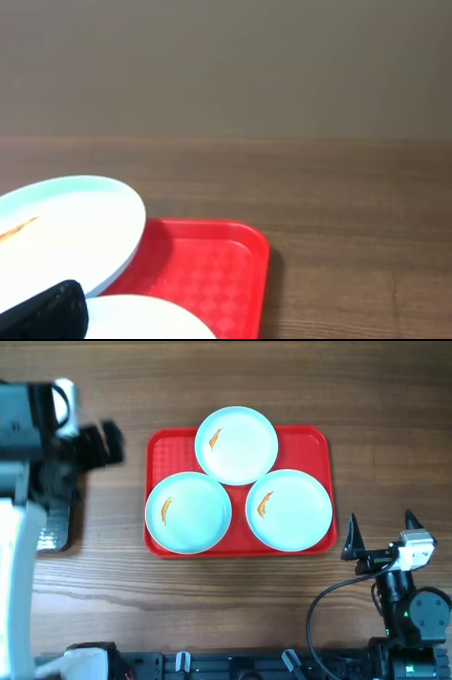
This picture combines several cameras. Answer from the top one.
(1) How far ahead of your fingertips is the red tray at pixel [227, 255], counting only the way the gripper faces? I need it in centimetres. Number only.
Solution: 23.6
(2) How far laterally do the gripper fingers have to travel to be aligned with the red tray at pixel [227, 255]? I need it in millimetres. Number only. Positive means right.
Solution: -56
